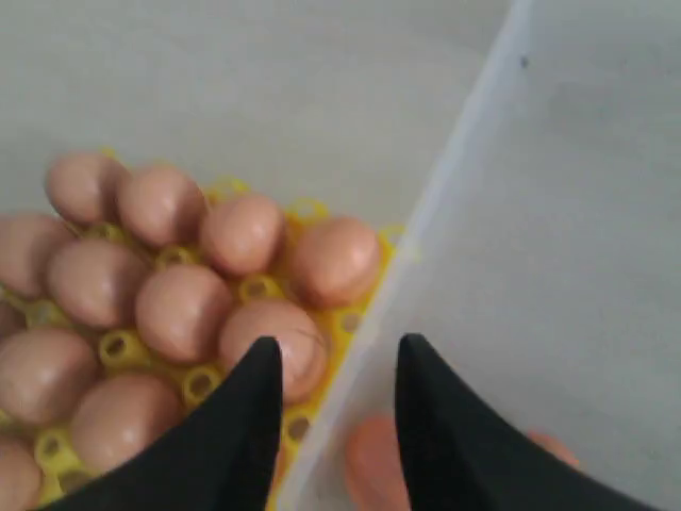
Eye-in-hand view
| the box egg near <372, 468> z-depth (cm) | 20.3 |
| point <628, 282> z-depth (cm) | 26.3 |
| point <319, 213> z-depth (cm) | 26.4 |
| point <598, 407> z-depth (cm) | 23.9 |
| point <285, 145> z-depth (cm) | 35.1 |
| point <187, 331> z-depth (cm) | 21.9 |
